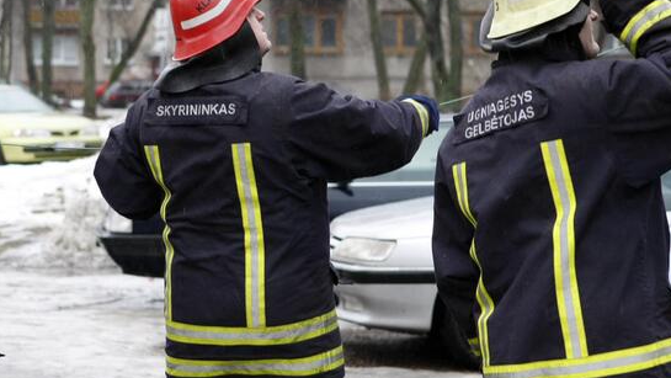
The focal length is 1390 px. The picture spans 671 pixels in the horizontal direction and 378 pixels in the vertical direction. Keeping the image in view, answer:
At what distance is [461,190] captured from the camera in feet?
11.1

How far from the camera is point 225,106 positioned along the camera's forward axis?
12.5 feet

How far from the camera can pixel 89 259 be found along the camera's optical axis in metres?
12.6

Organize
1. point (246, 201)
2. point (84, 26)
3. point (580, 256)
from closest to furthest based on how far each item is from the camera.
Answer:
point (580, 256), point (246, 201), point (84, 26)

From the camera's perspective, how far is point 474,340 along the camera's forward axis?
3604mm

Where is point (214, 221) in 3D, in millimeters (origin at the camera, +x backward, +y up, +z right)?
(-3819, -88, -332)

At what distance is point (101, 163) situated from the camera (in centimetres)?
407

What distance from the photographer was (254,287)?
3.78 m

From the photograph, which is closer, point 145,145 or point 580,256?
point 580,256

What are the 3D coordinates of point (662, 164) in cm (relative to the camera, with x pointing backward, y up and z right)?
(-316, 6, 73)

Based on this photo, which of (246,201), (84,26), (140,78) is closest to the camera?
(246,201)

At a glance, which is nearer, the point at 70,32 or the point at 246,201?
the point at 246,201

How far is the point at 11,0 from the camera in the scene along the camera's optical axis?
142ft

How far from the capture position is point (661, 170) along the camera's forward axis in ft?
10.5

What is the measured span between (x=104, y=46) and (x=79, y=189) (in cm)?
5947

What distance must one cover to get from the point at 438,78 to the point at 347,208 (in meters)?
15.0

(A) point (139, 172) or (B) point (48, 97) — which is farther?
(B) point (48, 97)

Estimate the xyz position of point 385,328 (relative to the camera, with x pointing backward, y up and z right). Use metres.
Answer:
(-7.86, -0.78, 0.28)

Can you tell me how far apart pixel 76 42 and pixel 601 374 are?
71583mm

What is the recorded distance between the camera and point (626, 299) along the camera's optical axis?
317 cm

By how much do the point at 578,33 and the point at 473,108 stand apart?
1.01ft

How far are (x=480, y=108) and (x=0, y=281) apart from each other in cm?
879

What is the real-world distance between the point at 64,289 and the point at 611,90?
845cm
